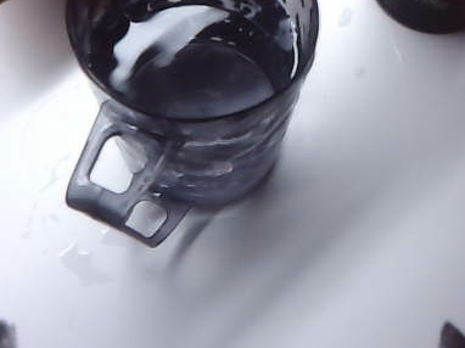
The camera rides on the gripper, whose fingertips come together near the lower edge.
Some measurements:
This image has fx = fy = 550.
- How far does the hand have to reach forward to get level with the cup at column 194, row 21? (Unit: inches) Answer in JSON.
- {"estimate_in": 5.3}
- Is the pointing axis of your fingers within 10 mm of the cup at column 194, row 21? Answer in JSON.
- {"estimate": false}
